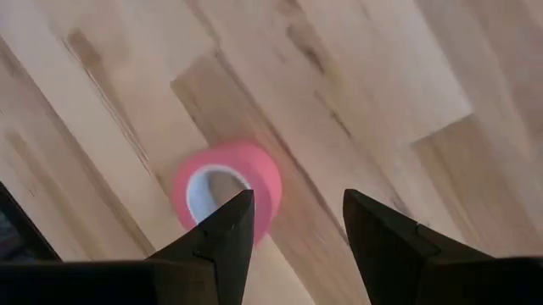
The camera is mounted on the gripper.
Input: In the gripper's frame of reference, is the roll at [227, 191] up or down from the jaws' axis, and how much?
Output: 27mm down
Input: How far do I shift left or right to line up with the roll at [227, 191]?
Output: 41mm left
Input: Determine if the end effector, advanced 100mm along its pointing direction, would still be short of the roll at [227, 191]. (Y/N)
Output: N
